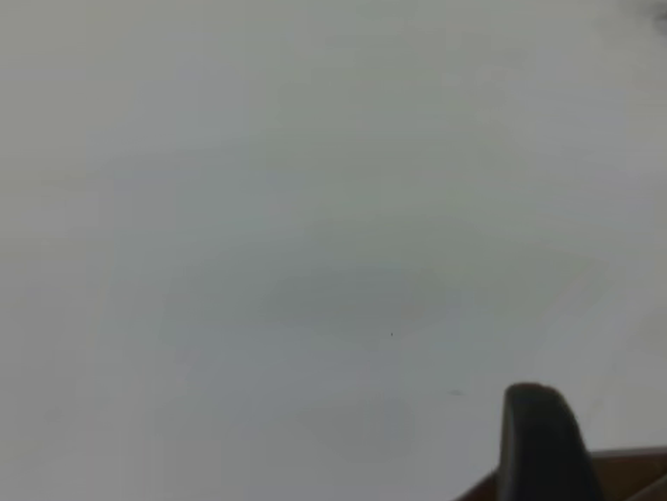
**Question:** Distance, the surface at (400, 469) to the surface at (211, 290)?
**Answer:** I get 0.149 m.

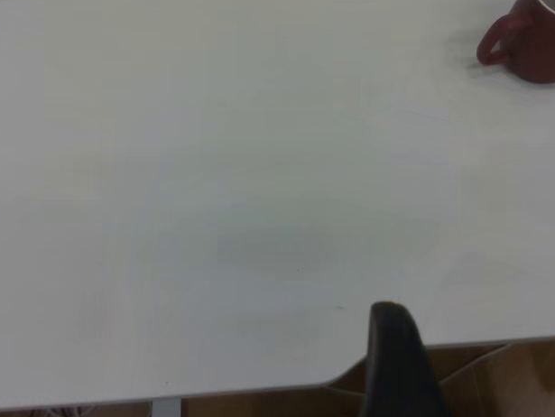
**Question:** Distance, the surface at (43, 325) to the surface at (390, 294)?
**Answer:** I get 0.296 m.

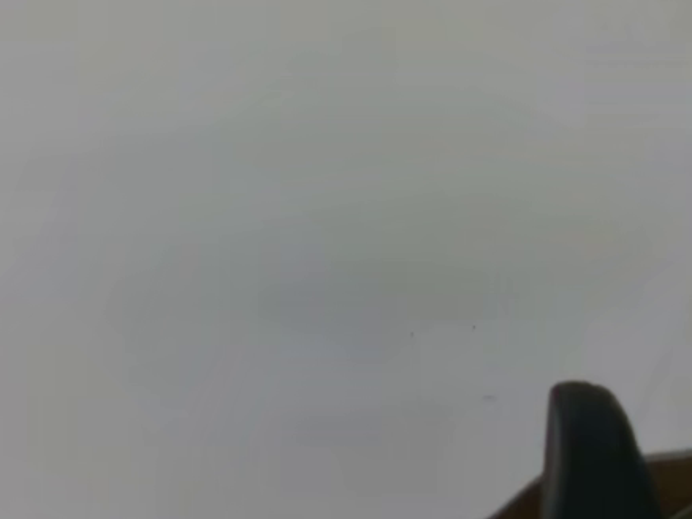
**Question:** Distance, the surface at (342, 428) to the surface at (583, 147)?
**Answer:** I get 0.203 m.

